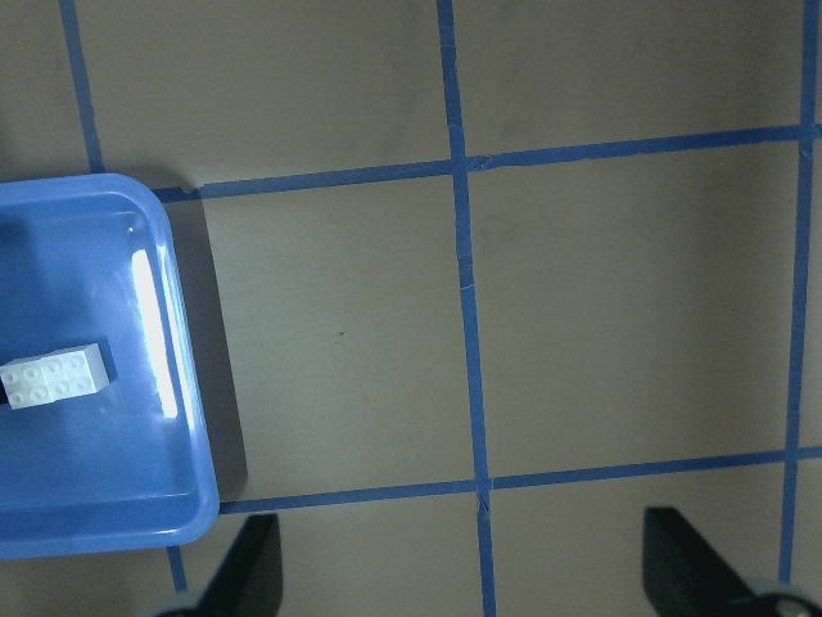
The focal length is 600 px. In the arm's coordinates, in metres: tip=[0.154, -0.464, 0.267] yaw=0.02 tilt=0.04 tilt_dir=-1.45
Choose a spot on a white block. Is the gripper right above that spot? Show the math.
White block: pixel (67, 373)
Going straight down, the gripper lands at: (429, 331)
Offset right in the image ≈ -0.251 m
Offset up in the image ≈ -0.019 m
Image right, in the arm's axes = (cos(yaw), sin(yaw)) = (cos(0.02), sin(0.02)) = (1.000, 0.020)
Image up, in the arm's axes = (-sin(yaw), cos(yaw)) = (-0.020, 1.000)
Move = offset right × image right + offset up × image up = -0.251 × (1.000, 0.020) + (-0.019) × (-0.020, 1.000) = (-0.251, -0.024) m
Target = tip + move = (0.154, -0.464) + (-0.251, -0.024) = (-0.097, -0.488) m
Distance to move = √((-0.251)² + (-0.024)²) = 0.252 m
Lined up (within 0.02 m)? 0.252 ≥ 0.02, so no
